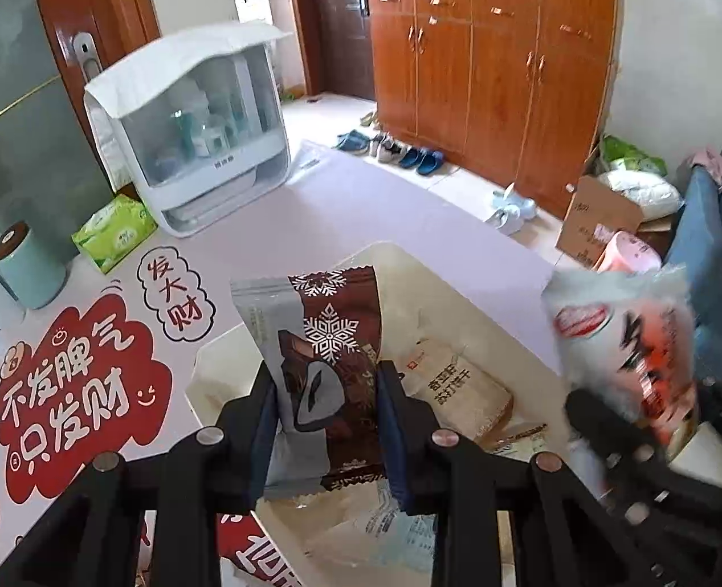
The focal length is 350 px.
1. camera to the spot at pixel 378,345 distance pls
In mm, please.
119
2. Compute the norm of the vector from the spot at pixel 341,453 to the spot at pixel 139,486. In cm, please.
6.6
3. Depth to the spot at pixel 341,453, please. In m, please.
0.108
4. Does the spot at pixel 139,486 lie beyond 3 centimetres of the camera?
yes
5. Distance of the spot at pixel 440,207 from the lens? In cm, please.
52.7
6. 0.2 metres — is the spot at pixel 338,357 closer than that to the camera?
yes
